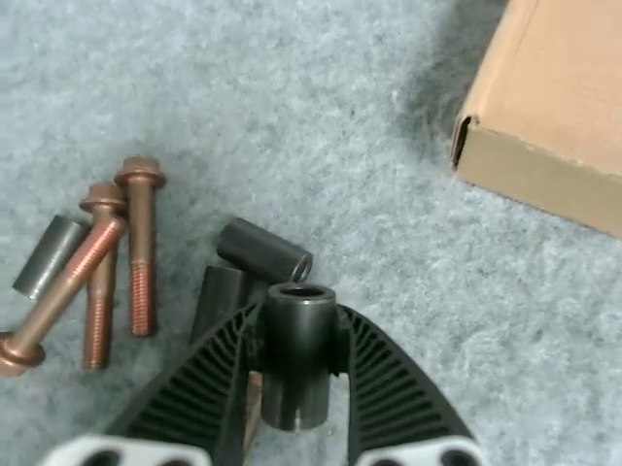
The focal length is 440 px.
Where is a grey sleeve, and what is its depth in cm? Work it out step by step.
Location: (49, 256)
Edges: (26, 297), (75, 218)
Size in pixels = √((75 − 26)² + (297 − 218)²) = 93 px
Real size ≈ 3.5 cm
Distance = focal length × real size ÷ size in pixels = 440 × 3.5 ÷ 93 = 16.6 cm
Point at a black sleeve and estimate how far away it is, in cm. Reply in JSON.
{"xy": [296, 360], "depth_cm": 11.4}
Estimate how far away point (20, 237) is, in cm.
19.1
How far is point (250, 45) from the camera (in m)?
0.21
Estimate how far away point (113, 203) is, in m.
0.18
